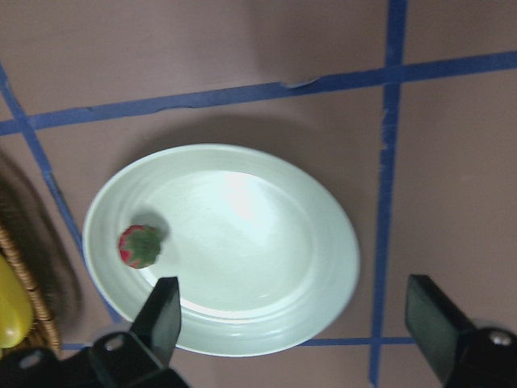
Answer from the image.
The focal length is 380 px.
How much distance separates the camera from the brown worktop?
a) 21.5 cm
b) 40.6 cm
a)
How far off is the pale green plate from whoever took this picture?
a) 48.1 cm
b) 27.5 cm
b)
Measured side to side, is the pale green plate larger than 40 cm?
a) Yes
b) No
b)
